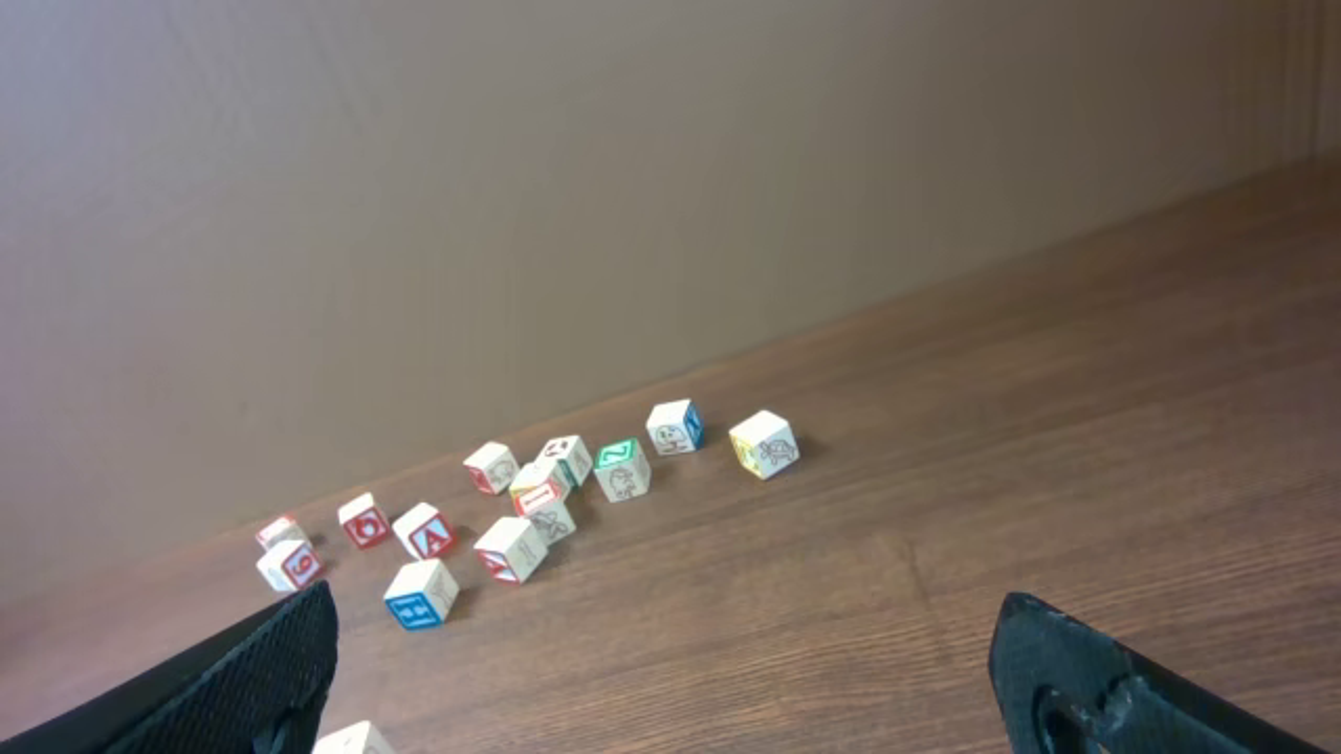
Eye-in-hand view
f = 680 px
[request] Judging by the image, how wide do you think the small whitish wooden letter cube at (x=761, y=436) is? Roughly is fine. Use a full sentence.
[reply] The physical width of the small whitish wooden letter cube at (x=761, y=436) comes out to 4 cm.
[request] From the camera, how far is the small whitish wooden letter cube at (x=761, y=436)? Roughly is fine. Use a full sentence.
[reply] The camera sees the small whitish wooden letter cube at (x=761, y=436) at a depth of 44 cm.
